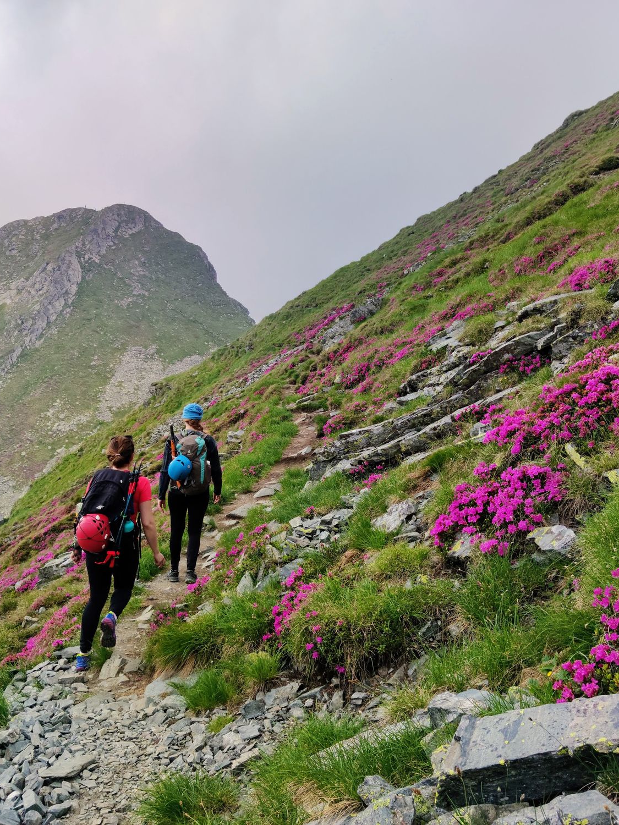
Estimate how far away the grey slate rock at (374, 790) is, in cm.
346.3
